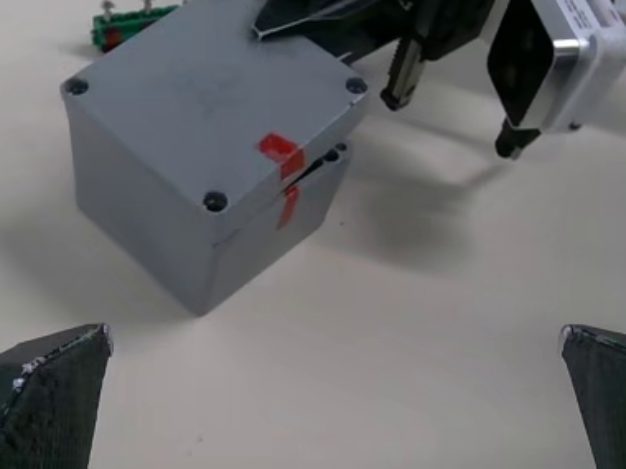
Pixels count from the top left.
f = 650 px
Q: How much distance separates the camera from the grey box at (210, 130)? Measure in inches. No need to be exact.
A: 8in
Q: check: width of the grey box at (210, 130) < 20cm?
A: yes
